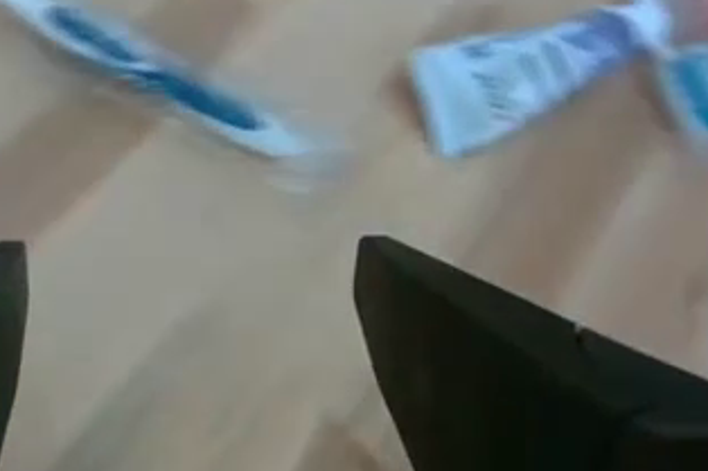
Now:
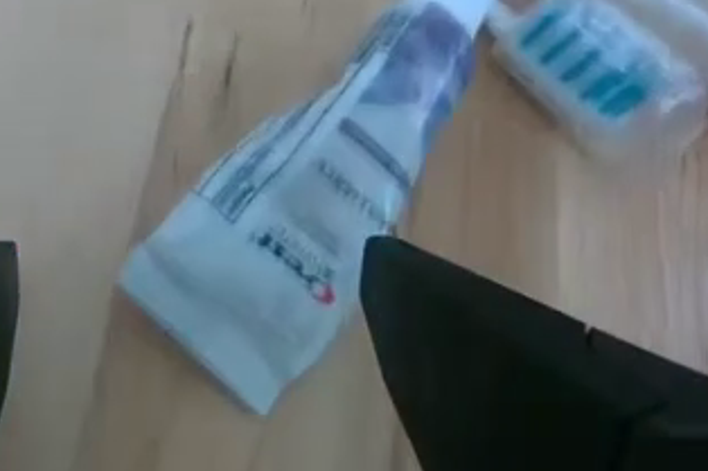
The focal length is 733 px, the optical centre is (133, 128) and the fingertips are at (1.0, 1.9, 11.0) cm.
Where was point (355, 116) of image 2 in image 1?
[555, 43]
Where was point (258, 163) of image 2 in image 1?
[492, 44]
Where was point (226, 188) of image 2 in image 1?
[471, 46]
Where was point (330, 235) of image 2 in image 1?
[515, 93]
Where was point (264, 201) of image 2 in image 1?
[489, 61]
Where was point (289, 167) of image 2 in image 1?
[509, 52]
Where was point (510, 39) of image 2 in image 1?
[663, 63]
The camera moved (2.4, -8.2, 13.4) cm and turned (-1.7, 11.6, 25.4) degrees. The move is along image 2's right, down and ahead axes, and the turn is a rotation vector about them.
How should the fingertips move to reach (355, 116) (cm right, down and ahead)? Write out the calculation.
Match in image 1: (555, 43)
Lens distortion: small
Without the rotation = (555, 43) rotated by (1.7, -11.6, -25.4) degrees = (309, -100)
Disparity in y = -100 - 116 = -216 px
Pixels from centre = -100 - 128 = -228 px
Depth = (focal length * move down - pixels from centre * move ahead) / disparity = (733 * (-8.2) - (-228) * 13.4) / (-216) = (-6010.6 - (-3055.2)) / (-216) = -2955.4 / (-216) = 13.7 cm
Right of the camera = (x - centre x) * depth / focal length = (355 - 133) * 13.7 / 733 = 4.1 cm
Down from the camera = (y - centre y) * depth / focal length = (116 - 128) * 13.7 / 733 = -0.2 cm
From the fingertips = (right, down, depth) - fingertips = (4.1, -0.2, 13.7) - (1.0, 1.9, 11.0) = (3.1, -2.1, 2.7) cm
Would closing now pinch that exact spot? no
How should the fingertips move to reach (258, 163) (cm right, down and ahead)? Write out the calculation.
Match in image 1: (492, 44)
Lens distortion: small
Without the rotation = (492, 44) rotated by (1.7, -11.6, -25.4) degrees = (259, -77)
Disparity in y = -77 - 163 = -240 px
Pixels from centre = -77 - 128 = -205 px
Depth = (focal length * move down - pixels from centre * move ahead) / disparity = (733 * (-8.2) - (-205) * 13.4) / (-240) = (-6010.6 - (-2747)) / (-240) = -3263.6 / (-240) = 13.6 cm
Right of the camera = (x - centre x) * depth / focal length = (258 - 133) * 13.6 / 733 = 2.3 cm
Down from the camera = (y - centre y) * depth / focal length = (163 - 128) * 13.6 / 733 = 0.6 cm
From the fingertips = (right, down, depth) - fingertips = (2.3, 0.6, 13.6) - (1.0, 1.9, 11.0) = (1.3, -1.3, 2.6) cm
Would closing now pinch that exact spot? no
